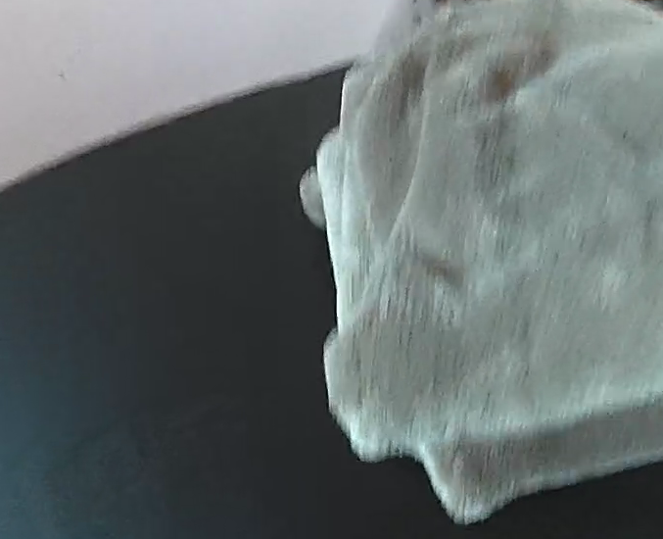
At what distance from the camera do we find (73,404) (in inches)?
11.01

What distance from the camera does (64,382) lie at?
293 mm

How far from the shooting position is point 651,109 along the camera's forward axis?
0.223m

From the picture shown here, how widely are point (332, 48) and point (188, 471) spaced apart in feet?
5.130

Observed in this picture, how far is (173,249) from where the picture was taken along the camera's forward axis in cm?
35.9

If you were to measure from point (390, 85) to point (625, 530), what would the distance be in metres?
0.205

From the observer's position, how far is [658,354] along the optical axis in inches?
5.75

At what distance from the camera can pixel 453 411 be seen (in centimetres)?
15.4

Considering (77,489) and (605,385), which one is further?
(77,489)

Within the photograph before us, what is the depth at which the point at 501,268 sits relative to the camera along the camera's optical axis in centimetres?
17.5

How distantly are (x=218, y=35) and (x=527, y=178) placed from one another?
1.472 meters

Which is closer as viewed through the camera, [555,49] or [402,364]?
[402,364]

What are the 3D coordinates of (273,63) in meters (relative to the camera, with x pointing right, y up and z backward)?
(-0.182, 0.568, -1.594)

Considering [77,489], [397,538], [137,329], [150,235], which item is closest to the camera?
[397,538]

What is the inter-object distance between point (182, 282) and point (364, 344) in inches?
7.35

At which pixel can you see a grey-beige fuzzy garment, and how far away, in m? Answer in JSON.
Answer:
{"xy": [595, 246], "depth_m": 0.169}

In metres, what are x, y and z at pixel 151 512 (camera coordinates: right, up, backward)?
(-0.077, -0.092, -0.222)

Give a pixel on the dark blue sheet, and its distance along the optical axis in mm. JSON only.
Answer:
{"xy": [106, 403], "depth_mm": 274}

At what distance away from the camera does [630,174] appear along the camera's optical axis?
188mm
